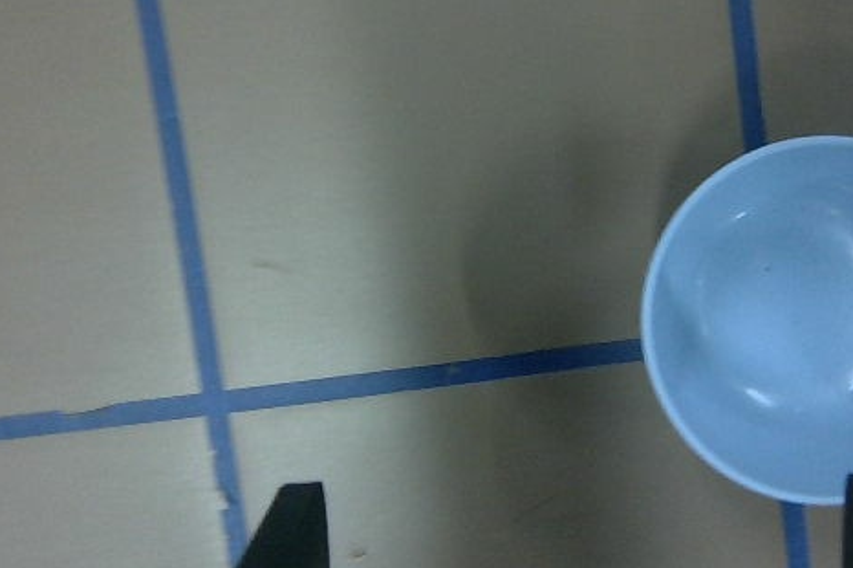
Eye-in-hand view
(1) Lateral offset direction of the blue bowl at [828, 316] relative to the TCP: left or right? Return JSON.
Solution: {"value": "right"}
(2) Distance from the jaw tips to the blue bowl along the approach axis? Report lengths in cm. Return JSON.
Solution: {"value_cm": 19.6}
